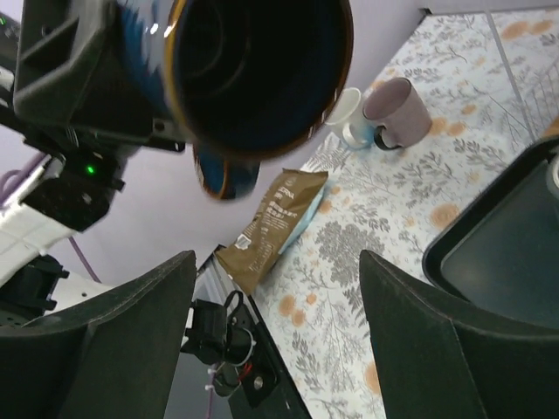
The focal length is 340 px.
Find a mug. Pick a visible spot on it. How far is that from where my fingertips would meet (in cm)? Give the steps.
Where the fingertips would meet: pixel (276, 257), depth ≈ 14.9 cm
Mug: pixel (395, 108), depth ≈ 56.4 cm
Ahead = object depth - fingertip depth = 56.4 - 14.9 = 41.5 cm
Right of the fingertips ≈ 19.2 cm
Down from the fingertips ≈ -19.2 cm
Total distance = sqrt(ahead^2 + right^2 + down^2) = sqrt(41.5^2 + 19.2^2 + (-19.2)^2) = 49.6 cm
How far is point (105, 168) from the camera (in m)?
0.294
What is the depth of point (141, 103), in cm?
18.1
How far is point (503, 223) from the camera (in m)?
0.427
